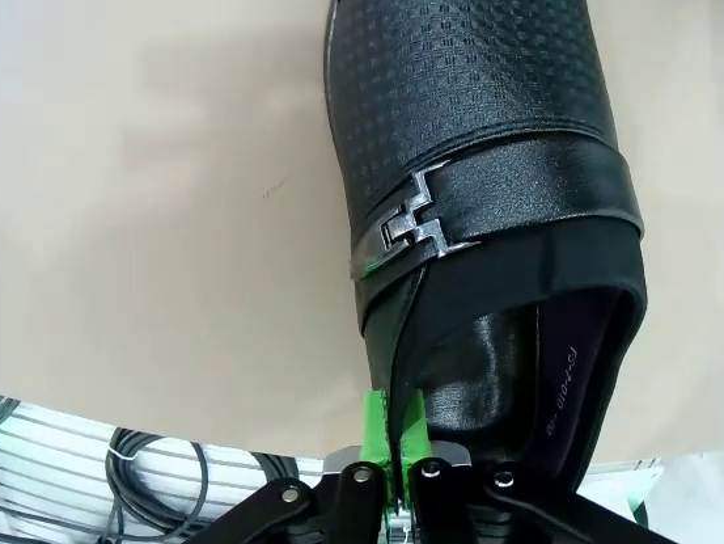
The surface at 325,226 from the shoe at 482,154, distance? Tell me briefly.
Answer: About 3.6 inches, straight-line.
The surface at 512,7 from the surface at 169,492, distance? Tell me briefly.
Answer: About 19.2 inches, straight-line.
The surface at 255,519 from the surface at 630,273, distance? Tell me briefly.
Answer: About 4.0 inches, straight-line.
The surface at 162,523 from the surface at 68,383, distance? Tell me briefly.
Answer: About 11.9 inches, straight-line.
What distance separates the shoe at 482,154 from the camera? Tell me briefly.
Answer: Roughly 4.1 inches.
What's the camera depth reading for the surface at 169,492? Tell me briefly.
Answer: I'd say 16.4 inches.
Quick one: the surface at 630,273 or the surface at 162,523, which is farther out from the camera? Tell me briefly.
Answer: The surface at 162,523 lies farther out.
